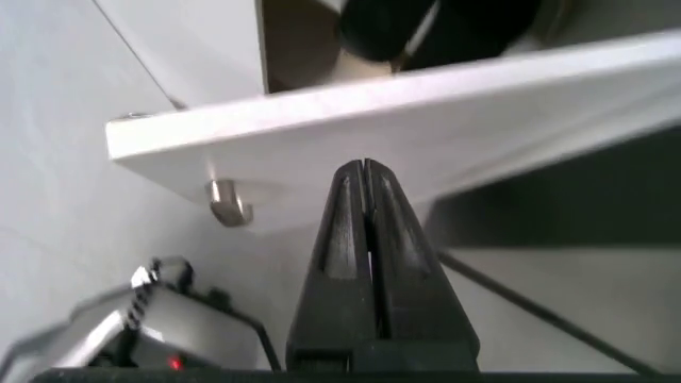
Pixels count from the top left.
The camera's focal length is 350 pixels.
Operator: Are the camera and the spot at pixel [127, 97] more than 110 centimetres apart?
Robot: no
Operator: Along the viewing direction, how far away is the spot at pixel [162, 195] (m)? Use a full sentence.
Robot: From where the picture was taken, the spot at pixel [162, 195] is about 0.881 metres away.
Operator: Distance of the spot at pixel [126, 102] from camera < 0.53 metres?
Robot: no
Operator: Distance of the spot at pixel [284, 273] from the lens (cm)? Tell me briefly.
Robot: The depth of the spot at pixel [284, 273] is 91.2 centimetres.
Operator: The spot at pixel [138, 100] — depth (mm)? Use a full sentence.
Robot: The estimated depth of the spot at pixel [138, 100] from the camera is 887 millimetres.
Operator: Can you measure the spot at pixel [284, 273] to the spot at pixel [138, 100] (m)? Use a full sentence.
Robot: The estimated distance from the spot at pixel [138, 100] to the spot at pixel [284, 273] is 0.582 metres.
